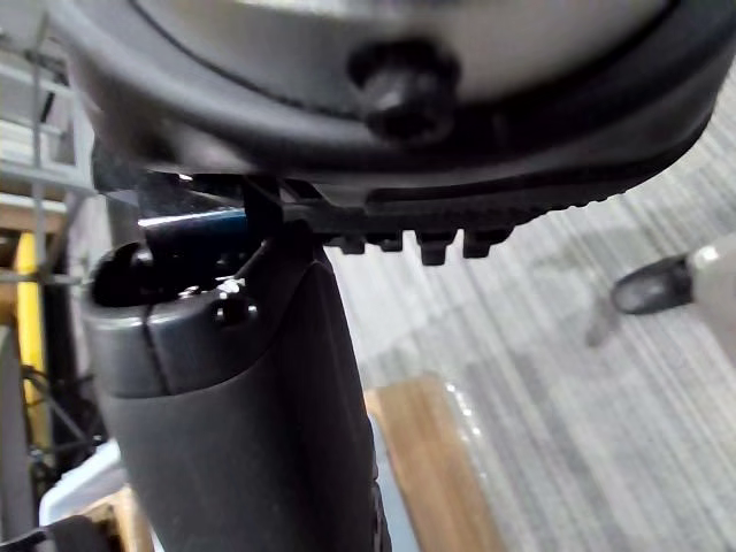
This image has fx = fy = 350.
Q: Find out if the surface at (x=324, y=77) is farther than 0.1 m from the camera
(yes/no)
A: no
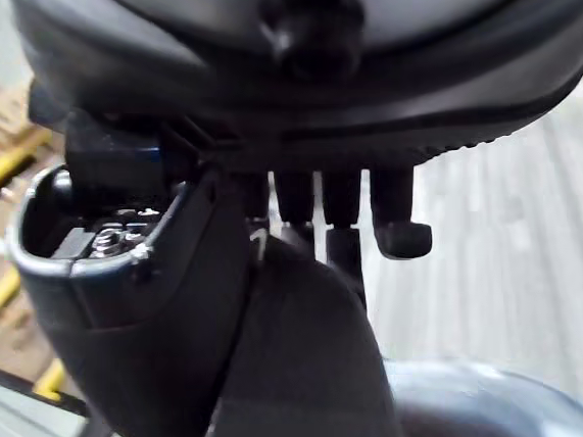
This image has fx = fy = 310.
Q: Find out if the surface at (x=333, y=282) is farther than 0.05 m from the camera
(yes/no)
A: yes
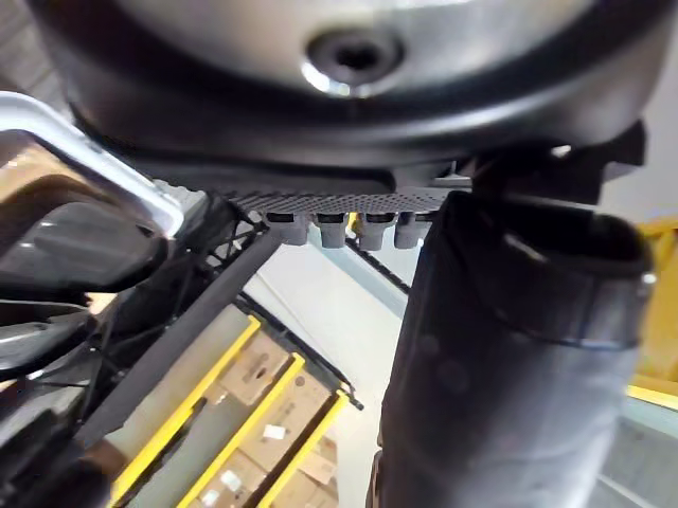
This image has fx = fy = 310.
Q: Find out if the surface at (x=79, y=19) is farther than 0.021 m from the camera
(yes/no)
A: yes
